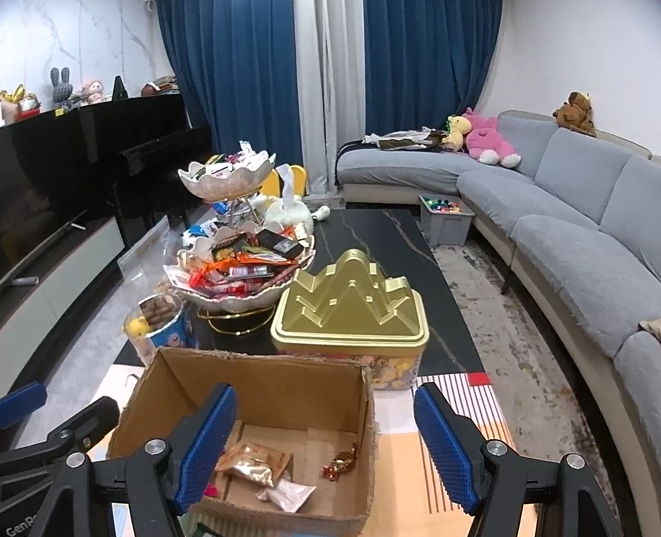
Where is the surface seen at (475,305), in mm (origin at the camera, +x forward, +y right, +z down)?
(1181, 621, 147)

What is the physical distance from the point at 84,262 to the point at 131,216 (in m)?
0.51

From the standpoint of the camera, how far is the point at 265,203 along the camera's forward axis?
2.869ft

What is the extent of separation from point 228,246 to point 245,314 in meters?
0.19

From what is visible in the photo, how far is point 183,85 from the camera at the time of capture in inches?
82.15

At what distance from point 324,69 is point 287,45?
1.234 ft

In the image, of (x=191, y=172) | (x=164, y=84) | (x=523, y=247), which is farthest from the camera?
(x=164, y=84)

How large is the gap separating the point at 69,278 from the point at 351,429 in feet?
4.67

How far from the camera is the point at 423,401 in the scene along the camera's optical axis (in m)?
0.10

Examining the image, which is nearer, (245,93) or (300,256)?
(300,256)

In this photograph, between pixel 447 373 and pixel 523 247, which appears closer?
pixel 447 373

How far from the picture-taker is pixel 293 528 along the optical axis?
199 millimetres

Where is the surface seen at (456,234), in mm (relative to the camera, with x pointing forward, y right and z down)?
(1589, 708, -206)

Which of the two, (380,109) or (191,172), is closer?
(191,172)

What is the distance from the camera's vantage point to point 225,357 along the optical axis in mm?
281

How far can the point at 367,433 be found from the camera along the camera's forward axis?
225 millimetres

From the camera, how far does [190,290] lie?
0.47 meters

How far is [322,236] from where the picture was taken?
33.61 inches

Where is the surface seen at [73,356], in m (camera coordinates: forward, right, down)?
(0.974, -1.193, 0.362)

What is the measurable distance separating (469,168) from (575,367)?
1.30m

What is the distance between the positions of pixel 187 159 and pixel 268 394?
2.16 metres

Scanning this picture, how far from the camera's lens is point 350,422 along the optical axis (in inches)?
12.84

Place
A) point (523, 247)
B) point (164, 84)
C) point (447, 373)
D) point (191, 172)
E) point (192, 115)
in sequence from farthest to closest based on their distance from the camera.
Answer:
point (192, 115)
point (164, 84)
point (523, 247)
point (191, 172)
point (447, 373)
